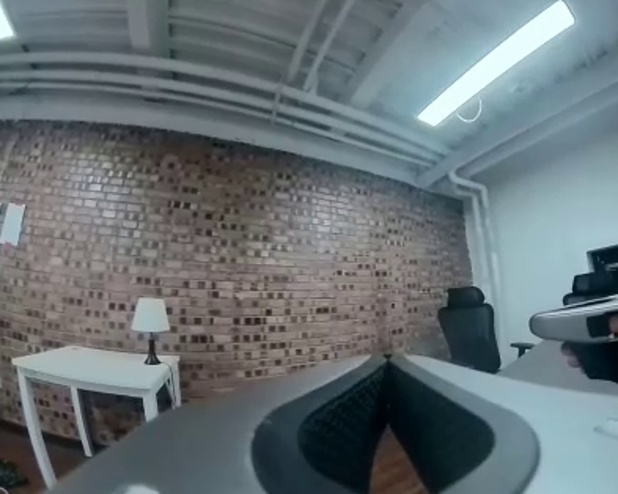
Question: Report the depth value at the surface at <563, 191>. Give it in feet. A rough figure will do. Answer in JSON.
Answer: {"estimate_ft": 5}

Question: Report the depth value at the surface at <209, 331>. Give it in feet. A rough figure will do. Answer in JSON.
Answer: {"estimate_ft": 5}

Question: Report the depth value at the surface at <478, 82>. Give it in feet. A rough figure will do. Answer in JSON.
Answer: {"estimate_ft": 3}

